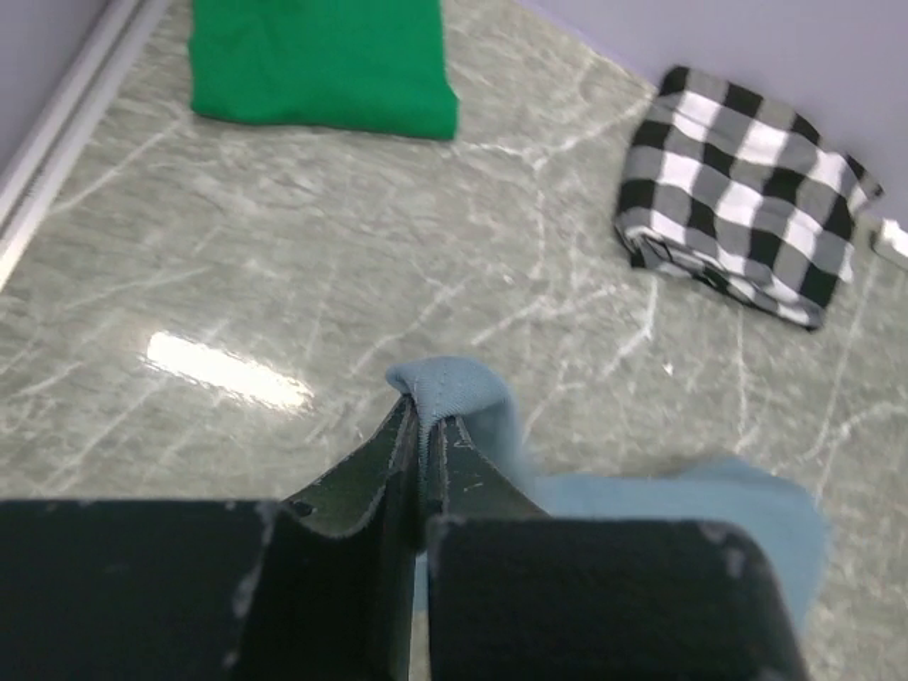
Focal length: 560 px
How far to go forward till I'm level with the blue cloth at (x=724, y=490)? Answer in a sentence. Counting only the direction the gripper points, the blue cloth at (x=724, y=490) is ahead of the jaw tips by 4.8 inches.
